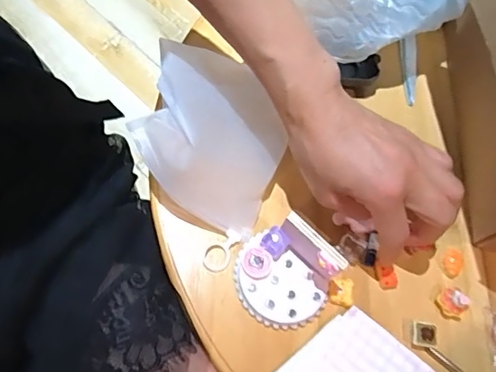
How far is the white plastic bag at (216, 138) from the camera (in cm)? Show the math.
Edges: (244, 65), (183, 210)
Real span ≈ 13.6 cm
Apparent span = √((244 - 183)² + (210 - 65)²) = 157 px
Focal length ≈ 490 px
Distance from the camera = focal length · real span / apparent span = 490 · 13.6 / 157 = 42.4 cm
